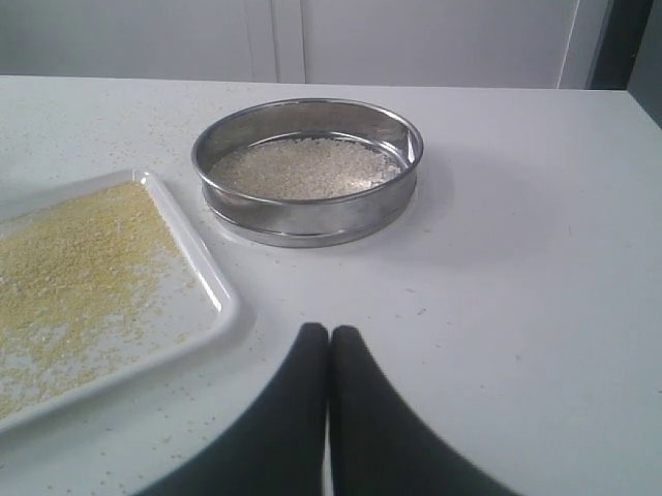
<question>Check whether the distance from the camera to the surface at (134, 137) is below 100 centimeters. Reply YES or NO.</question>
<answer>YES.</answer>
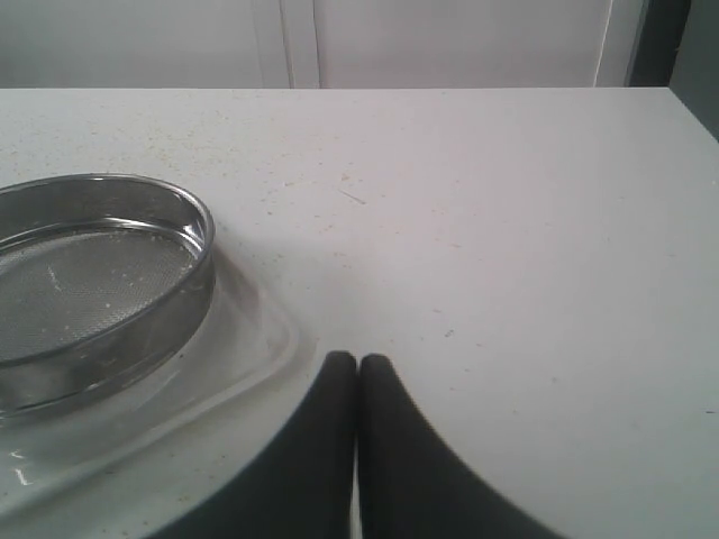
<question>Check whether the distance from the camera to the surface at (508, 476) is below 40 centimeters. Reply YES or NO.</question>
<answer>YES.</answer>
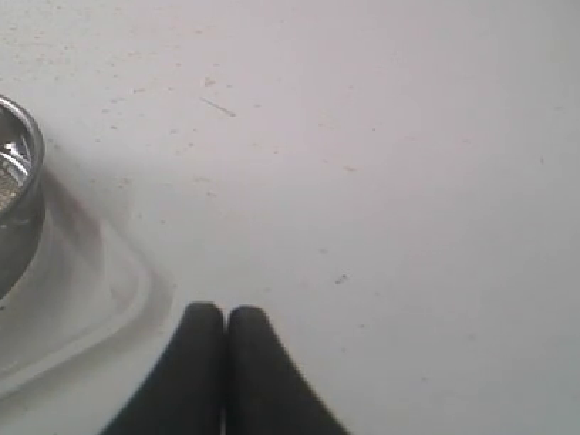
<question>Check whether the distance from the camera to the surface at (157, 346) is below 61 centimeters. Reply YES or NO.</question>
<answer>YES.</answer>
